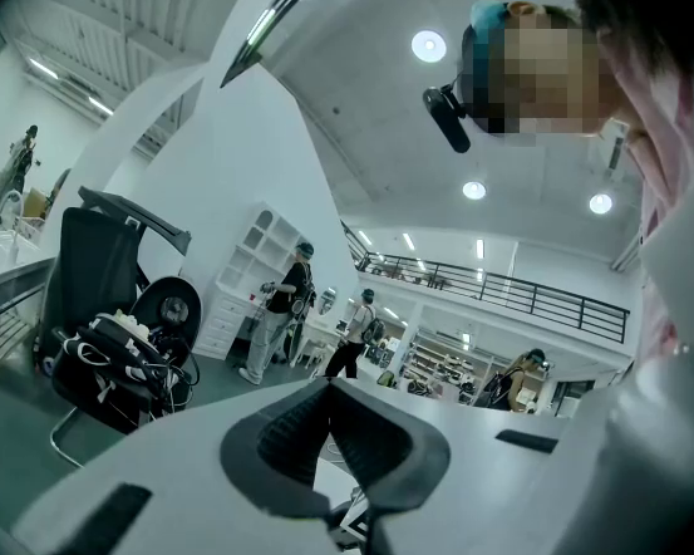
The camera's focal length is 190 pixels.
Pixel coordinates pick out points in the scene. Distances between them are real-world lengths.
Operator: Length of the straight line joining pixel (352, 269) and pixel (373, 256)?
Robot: 3.00 m
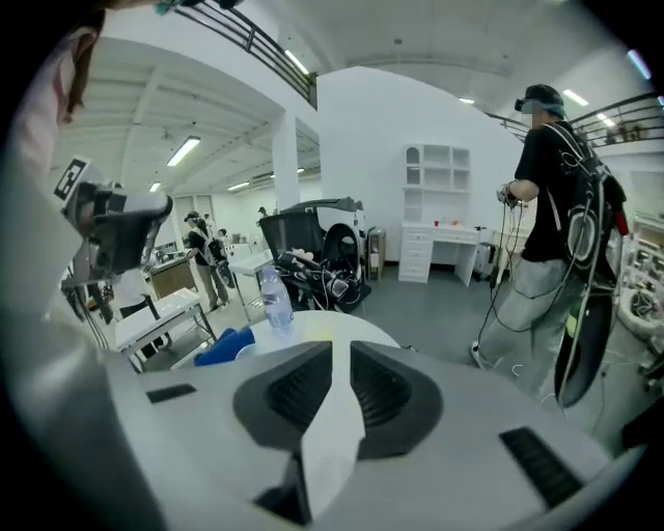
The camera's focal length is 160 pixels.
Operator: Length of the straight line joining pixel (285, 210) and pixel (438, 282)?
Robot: 2.12 m
